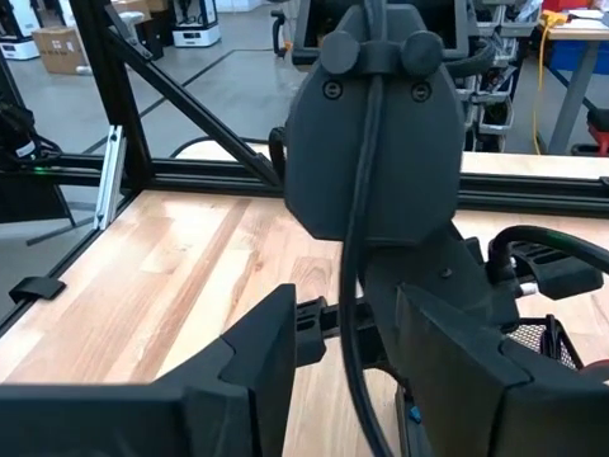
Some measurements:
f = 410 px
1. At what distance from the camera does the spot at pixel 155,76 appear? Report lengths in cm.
Somewhere near 53.9 cm.
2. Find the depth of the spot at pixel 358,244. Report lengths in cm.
About 14.0 cm from the camera.
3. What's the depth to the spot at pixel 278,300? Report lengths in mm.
The depth is 93 mm.
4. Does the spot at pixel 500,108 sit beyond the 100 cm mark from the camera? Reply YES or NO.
YES
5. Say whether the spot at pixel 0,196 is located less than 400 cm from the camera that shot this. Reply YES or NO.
YES
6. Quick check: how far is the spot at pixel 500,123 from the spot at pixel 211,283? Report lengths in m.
That's roughly 1.995 m.
